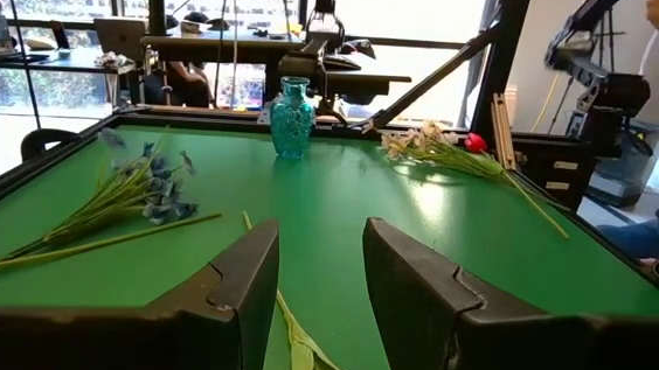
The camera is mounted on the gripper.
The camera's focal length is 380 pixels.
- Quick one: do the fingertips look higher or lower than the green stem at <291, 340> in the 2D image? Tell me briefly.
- In the 2D image, the fingertips appear higher than the green stem at <291, 340>.
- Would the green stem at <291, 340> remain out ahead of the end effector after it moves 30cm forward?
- no
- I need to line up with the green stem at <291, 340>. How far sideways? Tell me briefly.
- For the green stem at <291, 340>: 0.8cm left.
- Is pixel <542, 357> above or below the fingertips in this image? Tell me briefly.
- In the image, pixel <542, 357> is below the fingertips.
